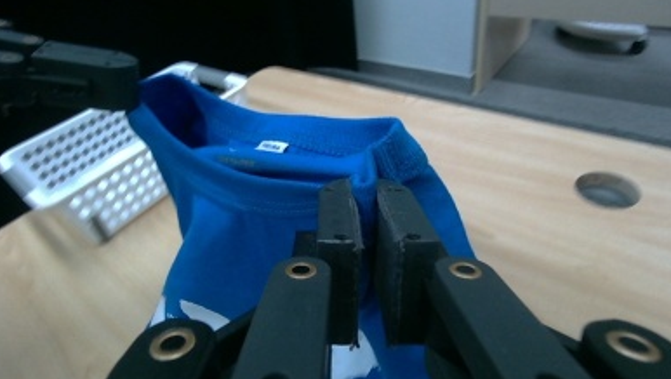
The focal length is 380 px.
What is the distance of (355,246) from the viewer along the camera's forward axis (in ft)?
0.245

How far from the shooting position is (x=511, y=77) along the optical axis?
155.9 cm

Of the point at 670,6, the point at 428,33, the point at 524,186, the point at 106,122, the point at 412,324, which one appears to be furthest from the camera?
the point at 428,33

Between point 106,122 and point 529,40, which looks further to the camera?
point 529,40

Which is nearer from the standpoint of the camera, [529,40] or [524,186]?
[524,186]

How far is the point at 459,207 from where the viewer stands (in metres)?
0.358

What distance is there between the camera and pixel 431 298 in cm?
7.1

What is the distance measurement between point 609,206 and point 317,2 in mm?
1367

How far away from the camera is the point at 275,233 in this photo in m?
0.141

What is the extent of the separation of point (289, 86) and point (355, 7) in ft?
3.892

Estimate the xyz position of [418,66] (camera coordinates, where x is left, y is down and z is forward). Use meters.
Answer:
(-0.355, -0.527, 1.622)

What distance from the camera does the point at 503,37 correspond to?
5.026ft

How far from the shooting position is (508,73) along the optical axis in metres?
1.578

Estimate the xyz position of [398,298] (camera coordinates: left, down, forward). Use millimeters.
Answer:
(-13, 22, 76)

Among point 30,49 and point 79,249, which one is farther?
point 79,249

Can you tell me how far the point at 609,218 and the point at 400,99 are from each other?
284 millimetres

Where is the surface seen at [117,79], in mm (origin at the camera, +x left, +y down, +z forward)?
(101, -51, 171)

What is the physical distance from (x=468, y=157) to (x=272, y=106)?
29.8 cm

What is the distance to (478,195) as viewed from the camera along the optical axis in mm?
365

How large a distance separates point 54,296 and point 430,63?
151.7 centimetres

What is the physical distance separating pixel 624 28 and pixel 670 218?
1.622 meters

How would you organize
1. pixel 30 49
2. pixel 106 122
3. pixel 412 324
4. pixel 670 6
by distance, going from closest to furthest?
pixel 412 324 < pixel 30 49 < pixel 106 122 < pixel 670 6

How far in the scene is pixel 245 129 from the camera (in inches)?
7.29
